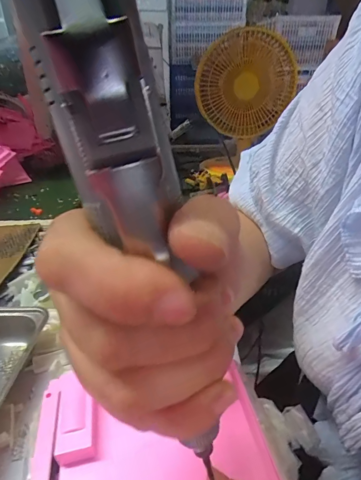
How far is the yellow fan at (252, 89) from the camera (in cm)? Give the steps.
Opposite edges: (245, 26), (245, 139)
True size ≈ 24.6 cm
Size in the image = 139 - 26 = 113 px
Focal length ≈ 330 px
Distance from the camera = focal length × true size / size in the image = 330 × 24.6 / 113 = 71.8 cm
